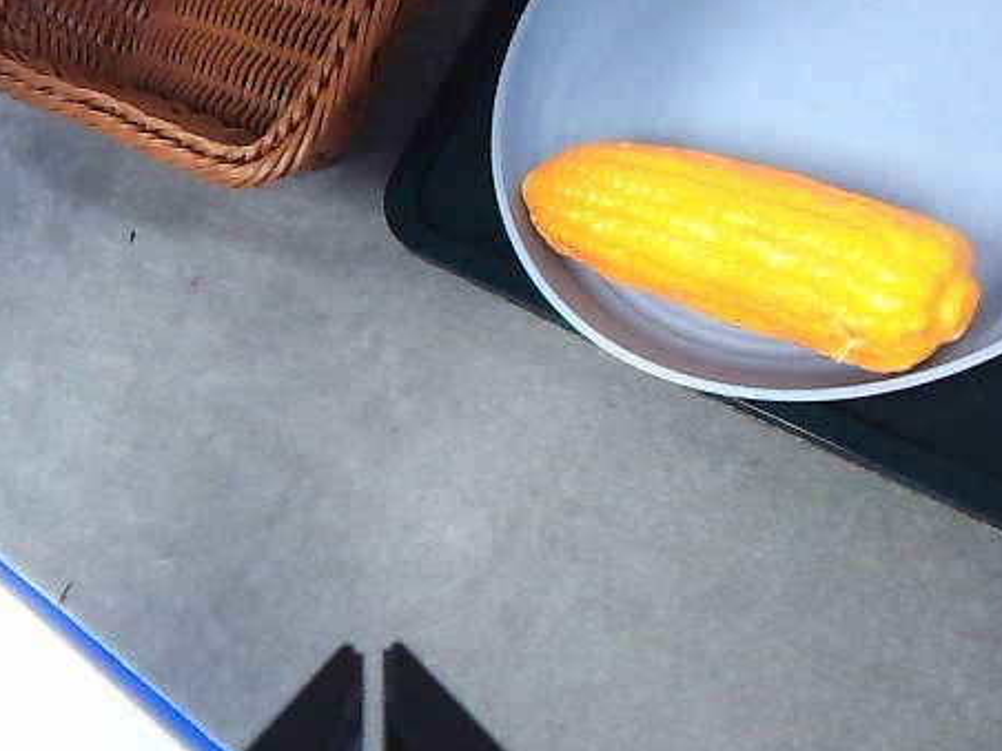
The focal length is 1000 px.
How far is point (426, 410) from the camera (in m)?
0.36
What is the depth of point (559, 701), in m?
0.32
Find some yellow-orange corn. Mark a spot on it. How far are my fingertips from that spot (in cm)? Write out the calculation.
Where the fingertips would meet: at (375, 673), depth ≈ 12.3 cm
Yellow-orange corn: at (861, 280), depth ≈ 25.9 cm
Forward = object depth - fingertip depth = 25.9 - 12.3 = 13.6 cm
Right of the fingertips ≈ 12.6 cm
Down from the fingertips ≈ -6.9 cm
Distance = √(forward² + right² + down²) = √(13.6² + 12.6² + (-6.9)²) = 19.8 cm
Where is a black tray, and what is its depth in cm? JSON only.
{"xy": [967, 437], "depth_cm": 28.1}
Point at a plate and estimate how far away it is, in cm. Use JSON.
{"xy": [861, 47], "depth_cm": 31.7}
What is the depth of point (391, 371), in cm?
37.0
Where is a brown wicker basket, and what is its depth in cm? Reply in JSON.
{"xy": [213, 36], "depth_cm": 42.8}
